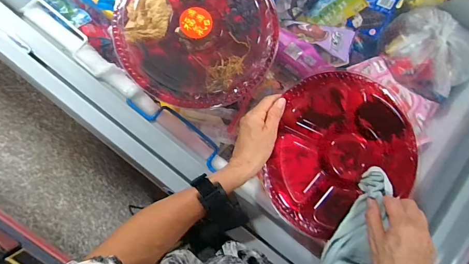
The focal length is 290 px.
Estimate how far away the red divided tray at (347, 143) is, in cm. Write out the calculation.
Edges: (327, 71), (327, 240)
Physical size ≈ 25.7 cm
Size in pixels = 240 - 71 = 169 px
Distance from the camera = focal length * physical size / size in pixels = 290 * 25.7 / 169 = 44.1 cm
